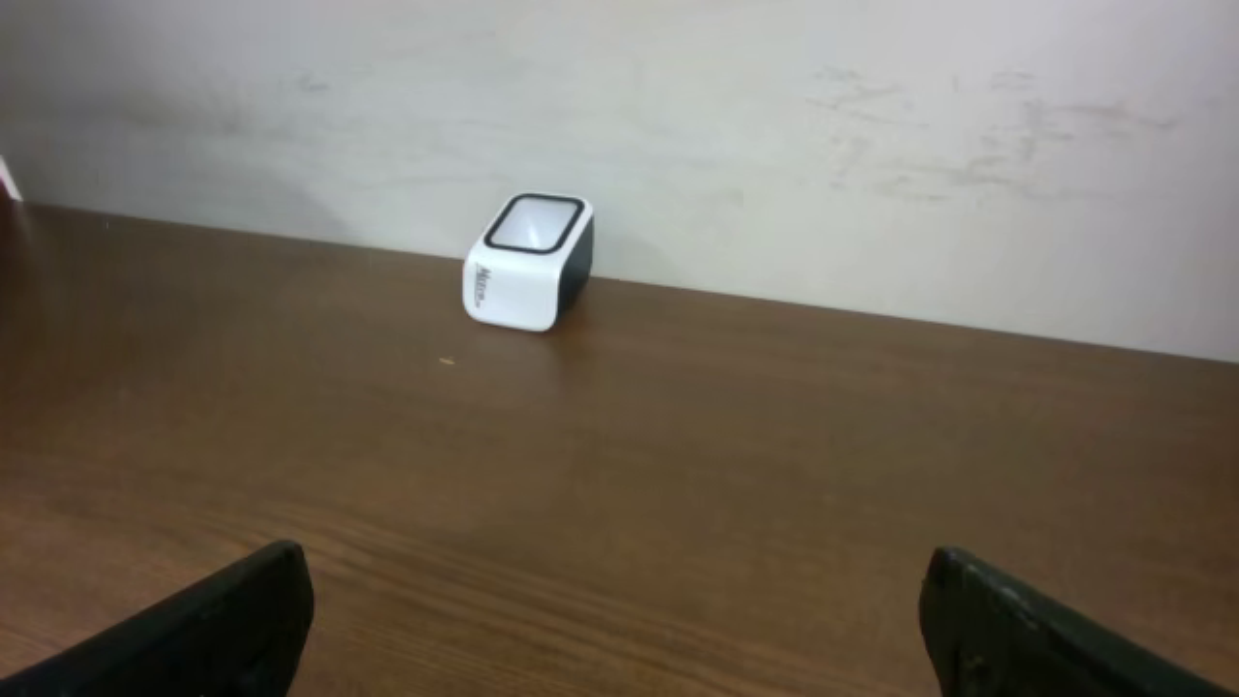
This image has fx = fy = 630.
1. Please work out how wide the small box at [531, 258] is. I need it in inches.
4.4 inches
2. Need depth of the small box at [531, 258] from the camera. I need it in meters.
0.534 meters
